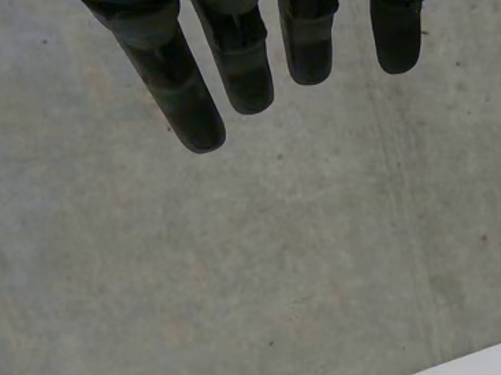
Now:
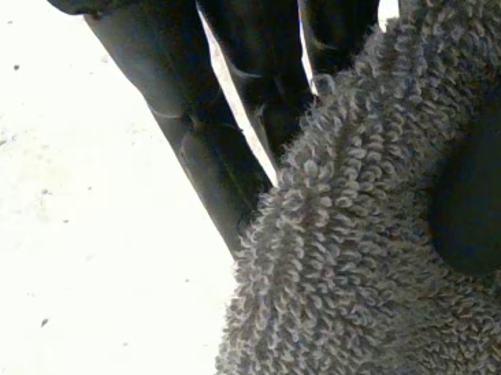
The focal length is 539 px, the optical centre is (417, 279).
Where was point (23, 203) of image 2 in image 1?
[270, 254]
